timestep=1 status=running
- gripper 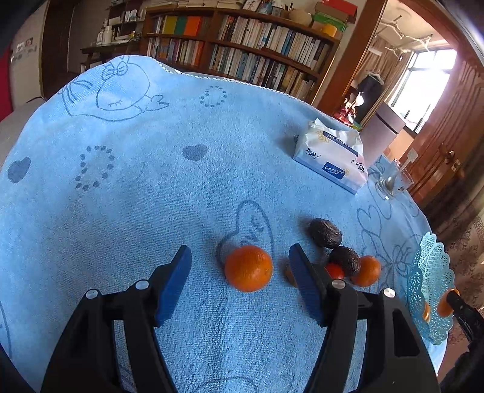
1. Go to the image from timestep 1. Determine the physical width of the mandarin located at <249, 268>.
around 3.8 cm
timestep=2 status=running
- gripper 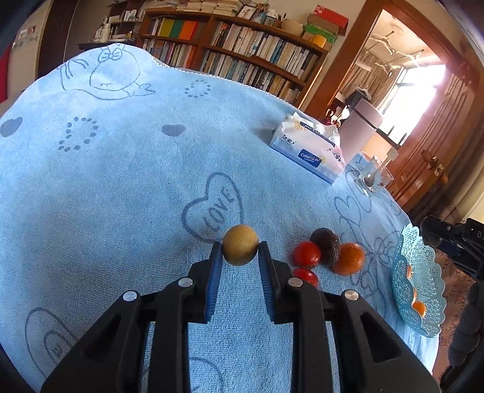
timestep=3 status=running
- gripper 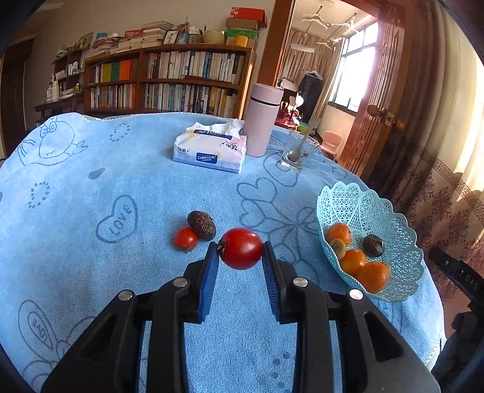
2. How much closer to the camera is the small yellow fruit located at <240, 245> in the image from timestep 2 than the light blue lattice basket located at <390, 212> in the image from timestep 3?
14.5 cm
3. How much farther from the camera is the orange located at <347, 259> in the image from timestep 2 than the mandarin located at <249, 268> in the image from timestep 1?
3.0 cm
